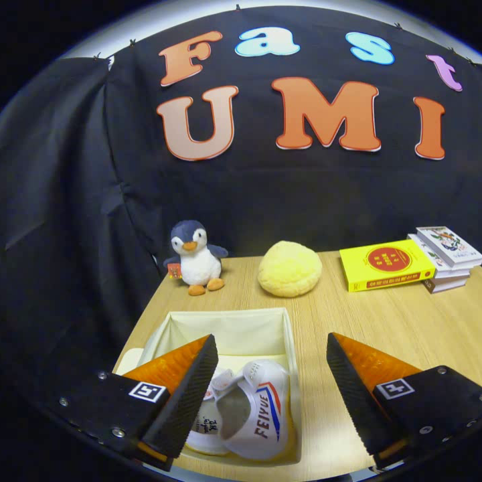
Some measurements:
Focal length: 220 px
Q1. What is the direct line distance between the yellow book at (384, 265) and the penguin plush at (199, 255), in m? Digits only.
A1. 0.527

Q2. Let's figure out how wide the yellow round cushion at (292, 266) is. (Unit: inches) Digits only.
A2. 6.1

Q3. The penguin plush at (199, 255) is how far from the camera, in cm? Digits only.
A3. 58.1

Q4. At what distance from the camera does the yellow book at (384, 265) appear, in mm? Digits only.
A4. 579

